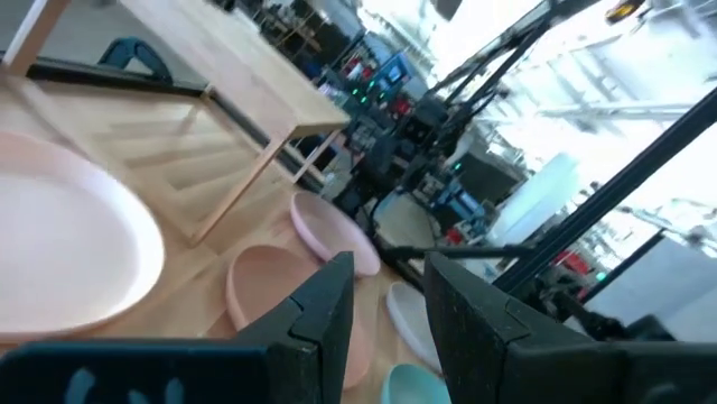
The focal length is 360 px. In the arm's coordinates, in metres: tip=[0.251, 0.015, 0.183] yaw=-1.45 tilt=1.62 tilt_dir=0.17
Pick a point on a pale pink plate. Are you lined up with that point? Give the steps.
Pale pink plate: pixel (81, 236)
Where the gripper would land if it went straight down: below the image
Error right in the image ≈ -0.138 m
Error up in the image ≈ 0.165 m
Image right, in the arm's axes = (cos(yaw), sin(yaw)) = (cos(-1.45), sin(-1.45)) = (0.121, -0.993)
Image up, in the arm's axes = (-sin(yaw), cos(yaw)) = (0.993, 0.121)
Move = error right × image right + error up × image up = -0.138 × (0.121, -0.993) + 0.165 × (0.993, 0.121) = (0.147, 0.157) m
New position = tip + move = (0.251, 0.015) + (0.147, 0.157) = (0.398, 0.172) m
Distance to move = √(0.147² + 0.157²) = 0.215 m
Lined up (within 0.02 m)? 0.215 ≥ 0.02, so no
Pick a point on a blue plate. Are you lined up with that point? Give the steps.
Blue plate: pixel (415, 386)
Where the gripper would land if it went straight down: below the image
Error right in the image ≈ 0.249 m
Error up in the image ≈ 0.289 m
Image right, in the arm's axes = (cos(yaw), sin(yaw)) = (cos(-1.45), sin(-1.45)) = (0.121, -0.993)
Image up, in the arm's axes = (-sin(yaw), cos(yaw)) = (0.993, 0.121)
Move = error right × image right + error up × image up = 0.249 × (0.121, -0.993) + 0.289 × (0.993, 0.121) = (0.317, -0.212) m
New position = tip + move = (0.251, 0.015) + (0.317, -0.212) = (0.568, -0.197) m
Distance to move = √(0.317² + (-0.212)²) = 0.381 m
Lined up (within 0.02 m)? 0.381 ≥ 0.02, so no
